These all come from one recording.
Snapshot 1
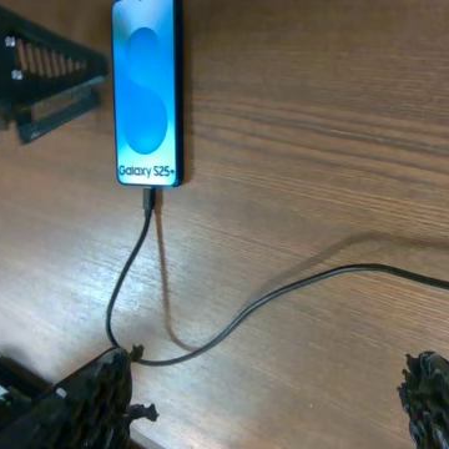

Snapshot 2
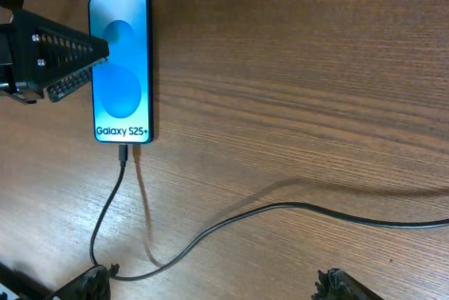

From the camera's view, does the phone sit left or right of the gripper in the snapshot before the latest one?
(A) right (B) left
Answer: (B) left
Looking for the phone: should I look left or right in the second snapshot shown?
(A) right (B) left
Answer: (B) left
